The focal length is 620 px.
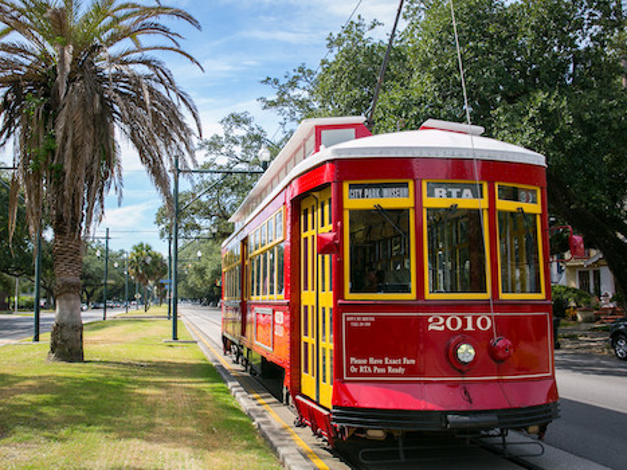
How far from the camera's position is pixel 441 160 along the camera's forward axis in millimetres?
6134

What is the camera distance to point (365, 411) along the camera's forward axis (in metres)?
5.70

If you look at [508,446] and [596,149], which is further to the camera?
[596,149]

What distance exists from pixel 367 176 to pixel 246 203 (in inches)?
303

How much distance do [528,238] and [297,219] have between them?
263cm

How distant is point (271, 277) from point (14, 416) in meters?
3.88

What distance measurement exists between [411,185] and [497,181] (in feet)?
2.94

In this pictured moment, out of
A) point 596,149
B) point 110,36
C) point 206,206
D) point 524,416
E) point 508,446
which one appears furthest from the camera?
point 206,206

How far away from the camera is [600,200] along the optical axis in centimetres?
1914

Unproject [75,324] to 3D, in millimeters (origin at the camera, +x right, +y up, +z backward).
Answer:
(-5369, -2019, -13635)

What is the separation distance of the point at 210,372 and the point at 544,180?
29.0ft

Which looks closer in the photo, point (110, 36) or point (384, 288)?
point (384, 288)

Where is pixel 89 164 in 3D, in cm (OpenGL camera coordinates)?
(-490, 154, -1320)

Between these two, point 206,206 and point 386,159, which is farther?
point 206,206

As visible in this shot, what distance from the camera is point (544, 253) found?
6.41m

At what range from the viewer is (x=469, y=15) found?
16.8m

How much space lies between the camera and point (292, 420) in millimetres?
8645

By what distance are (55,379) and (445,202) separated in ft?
26.8

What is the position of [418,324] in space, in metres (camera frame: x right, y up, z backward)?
(0.98, -0.84, -5.86)

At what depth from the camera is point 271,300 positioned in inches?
351

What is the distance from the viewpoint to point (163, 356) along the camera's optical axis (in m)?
16.3

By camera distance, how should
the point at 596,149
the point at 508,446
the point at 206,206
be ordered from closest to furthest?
1. the point at 508,446
2. the point at 596,149
3. the point at 206,206

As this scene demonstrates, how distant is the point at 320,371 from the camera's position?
21.3 ft
